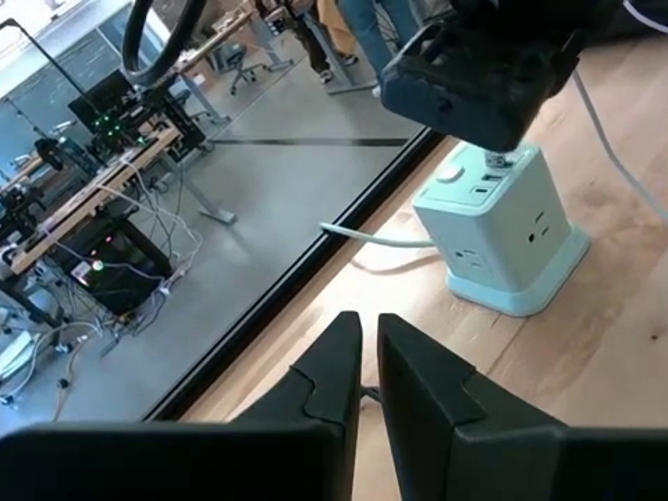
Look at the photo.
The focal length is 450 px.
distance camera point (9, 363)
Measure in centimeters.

The depth of point (9, 363) is 325 centimeters.

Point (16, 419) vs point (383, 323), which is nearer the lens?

When point (16, 419) and point (383, 323) are compared by distance to the camera, the closer is point (383, 323).

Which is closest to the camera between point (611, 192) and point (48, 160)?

Of point (611, 192) and point (48, 160), the one in front from the camera's view is point (611, 192).

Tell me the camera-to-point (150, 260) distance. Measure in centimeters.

The estimated depth of point (150, 260) from the camera is 295 centimeters.

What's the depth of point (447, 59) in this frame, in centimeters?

Point (447, 59) has a depth from the camera of 15 centimeters.

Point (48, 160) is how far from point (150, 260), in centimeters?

The straight-line distance between point (150, 260) and point (48, 160) is 122 centimeters.

